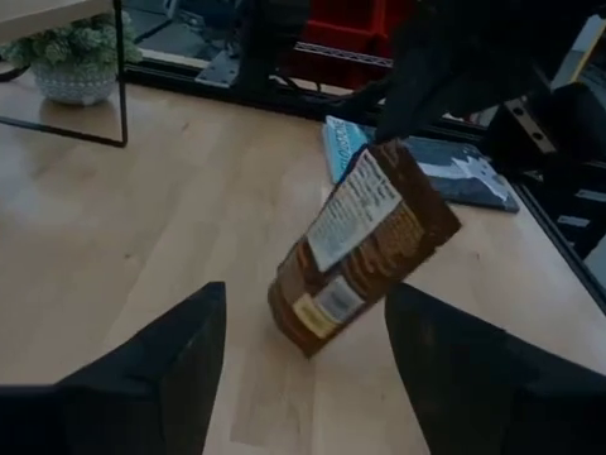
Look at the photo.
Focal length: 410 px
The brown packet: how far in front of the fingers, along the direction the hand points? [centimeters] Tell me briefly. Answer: 9.3 centimeters.
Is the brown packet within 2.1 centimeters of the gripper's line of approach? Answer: No.
